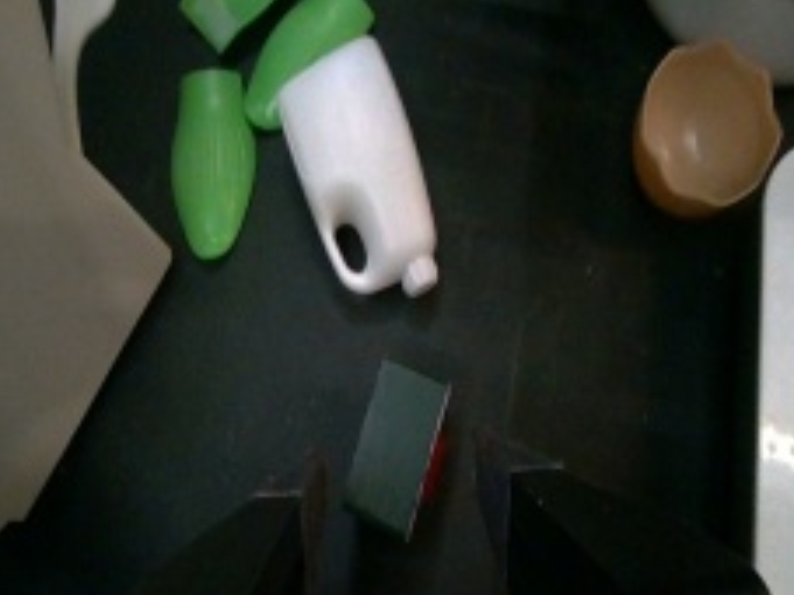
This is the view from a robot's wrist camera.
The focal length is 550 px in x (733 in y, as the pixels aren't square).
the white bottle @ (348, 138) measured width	1.6 inches.
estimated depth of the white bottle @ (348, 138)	7.4 inches.
